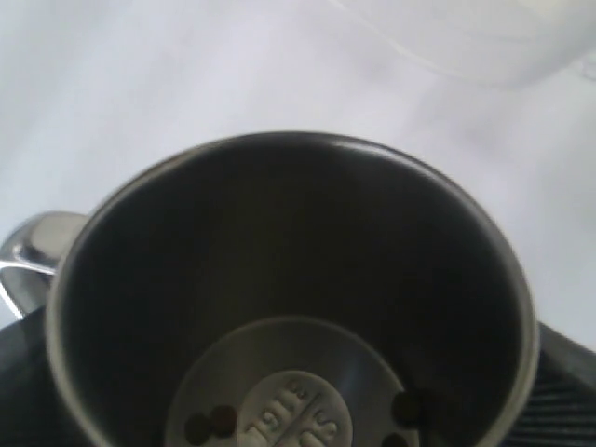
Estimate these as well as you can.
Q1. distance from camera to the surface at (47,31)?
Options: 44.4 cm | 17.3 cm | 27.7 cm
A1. 44.4 cm

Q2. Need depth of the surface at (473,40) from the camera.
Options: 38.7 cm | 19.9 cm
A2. 38.7 cm

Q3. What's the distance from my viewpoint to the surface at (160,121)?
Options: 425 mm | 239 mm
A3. 425 mm

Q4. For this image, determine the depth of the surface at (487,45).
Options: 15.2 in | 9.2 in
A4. 15.2 in

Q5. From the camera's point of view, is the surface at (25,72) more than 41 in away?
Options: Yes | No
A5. No

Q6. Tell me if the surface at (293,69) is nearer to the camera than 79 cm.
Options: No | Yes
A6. Yes

